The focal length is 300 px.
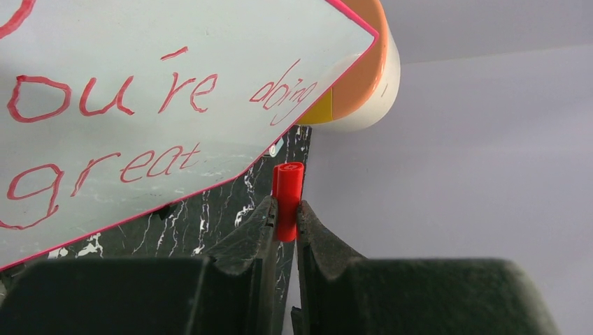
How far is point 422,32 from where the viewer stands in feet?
2.23

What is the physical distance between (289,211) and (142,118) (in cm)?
11.6

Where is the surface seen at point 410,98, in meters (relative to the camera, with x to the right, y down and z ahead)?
(0.301, -0.180, 0.755)

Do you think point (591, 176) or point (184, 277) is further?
point (591, 176)

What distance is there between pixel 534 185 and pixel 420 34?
0.40 metres

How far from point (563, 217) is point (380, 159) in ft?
1.19

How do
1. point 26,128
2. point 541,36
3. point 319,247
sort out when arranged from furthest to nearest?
point 541,36 → point 26,128 → point 319,247

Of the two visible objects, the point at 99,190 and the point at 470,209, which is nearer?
the point at 99,190

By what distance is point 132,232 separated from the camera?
363 millimetres

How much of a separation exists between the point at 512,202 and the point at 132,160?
67.6cm

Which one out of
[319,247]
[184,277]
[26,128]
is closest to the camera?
[184,277]

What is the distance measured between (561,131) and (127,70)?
0.76 meters

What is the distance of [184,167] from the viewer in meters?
0.30

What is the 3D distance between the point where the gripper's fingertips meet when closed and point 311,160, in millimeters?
683

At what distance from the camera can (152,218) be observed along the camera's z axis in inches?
15.30

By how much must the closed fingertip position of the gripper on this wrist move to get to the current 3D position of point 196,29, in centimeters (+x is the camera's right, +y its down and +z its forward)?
(-4.6, -9.0, 0.5)

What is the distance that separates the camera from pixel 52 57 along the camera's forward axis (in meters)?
0.12

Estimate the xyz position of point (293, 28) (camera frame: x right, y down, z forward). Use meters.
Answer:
(0.002, -0.101, 0.214)

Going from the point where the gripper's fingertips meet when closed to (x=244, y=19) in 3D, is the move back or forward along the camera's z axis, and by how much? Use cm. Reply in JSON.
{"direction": "forward", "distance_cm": 2.3}

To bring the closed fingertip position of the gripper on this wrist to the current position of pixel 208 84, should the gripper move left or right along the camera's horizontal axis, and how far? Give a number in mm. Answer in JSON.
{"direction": "left", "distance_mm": 54}

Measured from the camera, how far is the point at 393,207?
2.290 ft

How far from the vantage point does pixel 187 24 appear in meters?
0.15

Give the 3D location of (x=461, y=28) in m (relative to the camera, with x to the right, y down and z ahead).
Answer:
(0.371, -0.309, 0.651)

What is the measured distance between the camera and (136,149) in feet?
0.70

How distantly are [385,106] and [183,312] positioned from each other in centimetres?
55.7

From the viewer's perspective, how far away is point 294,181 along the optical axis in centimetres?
13.4

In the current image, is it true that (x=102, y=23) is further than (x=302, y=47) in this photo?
No
